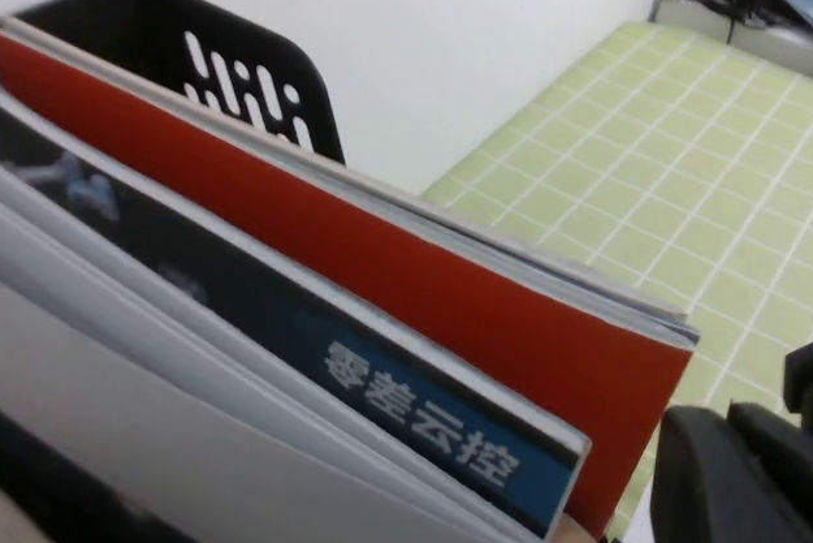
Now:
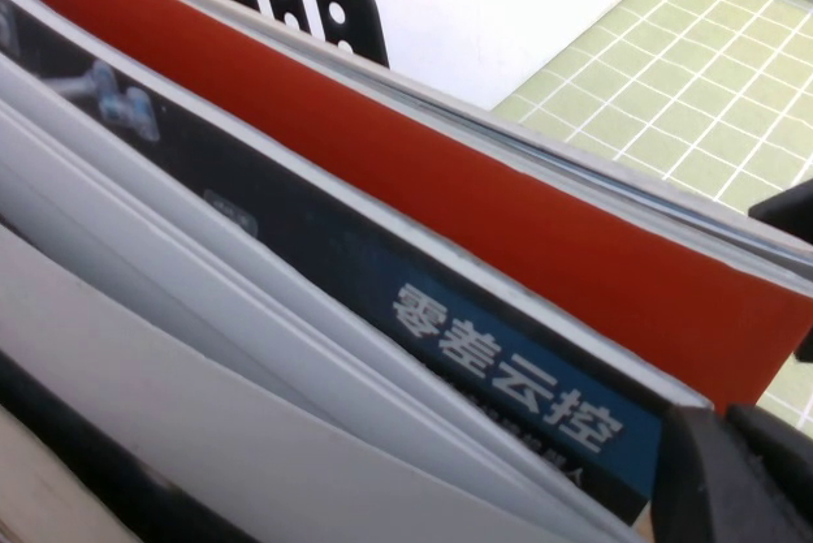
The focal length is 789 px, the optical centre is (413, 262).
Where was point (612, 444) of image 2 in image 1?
[512, 479]
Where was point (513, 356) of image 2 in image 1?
[426, 403]
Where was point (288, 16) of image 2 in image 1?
[247, 96]
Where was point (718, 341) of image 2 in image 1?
[597, 385]
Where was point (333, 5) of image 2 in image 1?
[288, 87]
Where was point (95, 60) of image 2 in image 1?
[65, 152]
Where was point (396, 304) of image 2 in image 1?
[327, 359]
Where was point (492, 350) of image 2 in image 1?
[409, 399]
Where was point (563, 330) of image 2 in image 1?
[463, 379]
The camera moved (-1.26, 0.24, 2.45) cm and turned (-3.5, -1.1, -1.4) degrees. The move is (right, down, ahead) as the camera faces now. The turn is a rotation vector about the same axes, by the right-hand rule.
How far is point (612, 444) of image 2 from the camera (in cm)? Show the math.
In image 1: (512, 479)
Lens distortion: small
With the camera's turn undone = (512, 479) rotated by (3.5, 1.1, 1.4) degrees = (521, 431)
Disparity in x = 521 - 612 = -91 px
Pixels from centre = 521 - 413 = 108 px
Depth = (focal length * move right - pixels from centre * move ahead) / disparity = (789 * (-1.26) - 108 * 2.45) / (-91) = (-994.14 - 264.6) / (-91) = -1258.74 / (-91) = 13.8 cm
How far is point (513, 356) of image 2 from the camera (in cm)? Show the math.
In image 1: (426, 403)
Lens distortion: small
With the camera's turn undone = (426, 403) rotated by (3.5, 1.1, 1.4) degrees = (438, 354)
Disparity in x = 438 - 513 = -75 px
Pixels from centre = 438 - 413 = 25 px
Depth = (focal length * move right - pixels from centre * move ahead) / disparity = (789 * (-1.26) - 25 * 2.45) / (-75) = (-994.14 - 61.25) / (-75) = -1055.39 / (-75) = 14.1 cm
